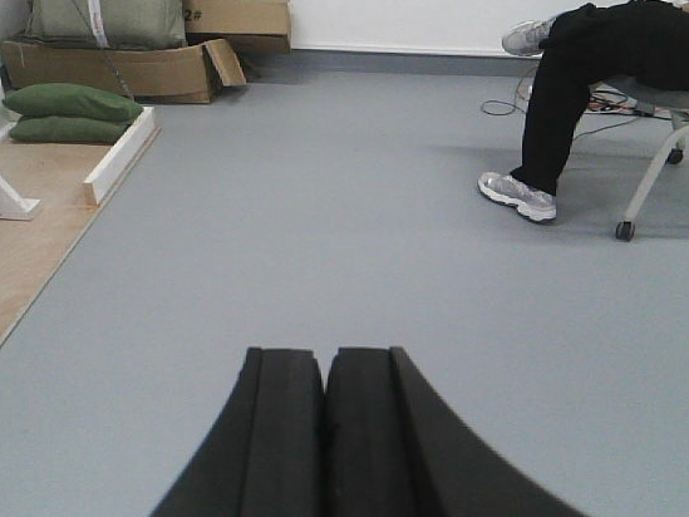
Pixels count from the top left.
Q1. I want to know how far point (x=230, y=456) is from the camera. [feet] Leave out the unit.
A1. 0.3

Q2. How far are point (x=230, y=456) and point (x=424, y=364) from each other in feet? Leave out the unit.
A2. 4.5

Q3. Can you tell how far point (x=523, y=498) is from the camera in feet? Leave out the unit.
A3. 0.3

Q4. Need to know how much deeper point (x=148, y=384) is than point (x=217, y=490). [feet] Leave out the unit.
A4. 4.1

